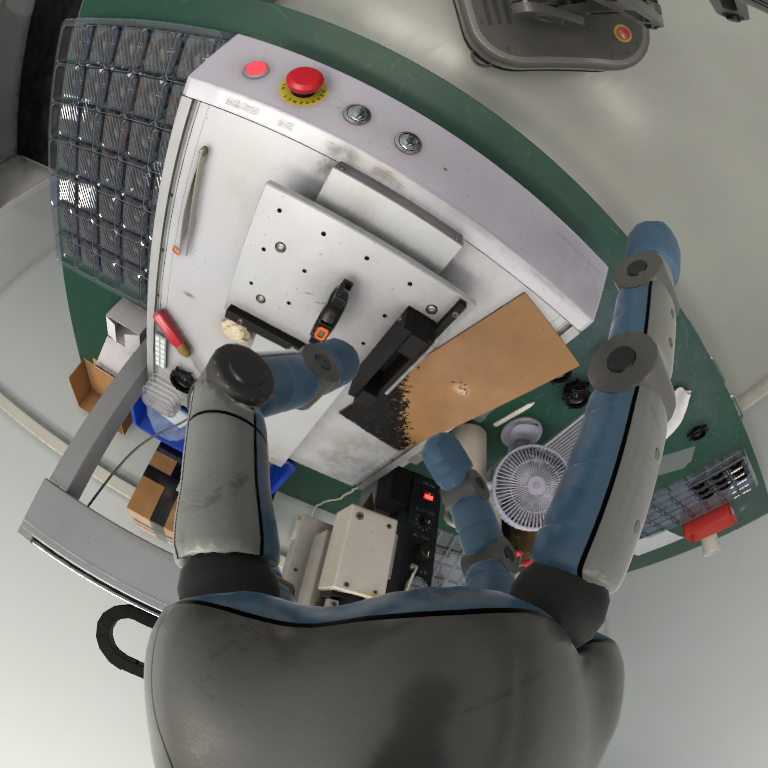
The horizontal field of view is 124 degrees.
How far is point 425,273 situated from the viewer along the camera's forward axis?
9.69 inches

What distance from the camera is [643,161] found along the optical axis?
75.6cm

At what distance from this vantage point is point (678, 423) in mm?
500

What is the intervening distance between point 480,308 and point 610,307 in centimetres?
25.2

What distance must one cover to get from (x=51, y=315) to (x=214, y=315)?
114.9 cm

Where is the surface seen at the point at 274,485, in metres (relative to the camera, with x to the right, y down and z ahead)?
(-0.231, 0.214, 0.704)

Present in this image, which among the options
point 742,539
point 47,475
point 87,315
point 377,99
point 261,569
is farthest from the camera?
point 742,539

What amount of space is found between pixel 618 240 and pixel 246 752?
492mm

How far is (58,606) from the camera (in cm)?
50.9

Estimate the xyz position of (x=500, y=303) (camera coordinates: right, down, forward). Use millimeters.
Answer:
(104, -72, 301)

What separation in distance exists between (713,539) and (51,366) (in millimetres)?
2497

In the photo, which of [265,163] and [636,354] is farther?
[265,163]

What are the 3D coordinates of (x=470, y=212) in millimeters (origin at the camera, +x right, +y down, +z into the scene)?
(67, -134, 249)

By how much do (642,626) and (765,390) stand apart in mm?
1452

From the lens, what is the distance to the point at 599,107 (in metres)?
0.684

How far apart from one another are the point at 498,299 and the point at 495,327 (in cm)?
2.9

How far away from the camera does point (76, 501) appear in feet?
1.024

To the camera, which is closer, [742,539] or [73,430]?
[73,430]

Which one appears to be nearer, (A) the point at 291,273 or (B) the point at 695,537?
(A) the point at 291,273

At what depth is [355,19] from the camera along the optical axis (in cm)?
62.5

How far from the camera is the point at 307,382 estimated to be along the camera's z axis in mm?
85

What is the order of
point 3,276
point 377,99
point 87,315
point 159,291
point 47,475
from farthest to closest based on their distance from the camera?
point 3,276 → point 47,475 → point 87,315 → point 159,291 → point 377,99

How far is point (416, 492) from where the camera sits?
0.538m
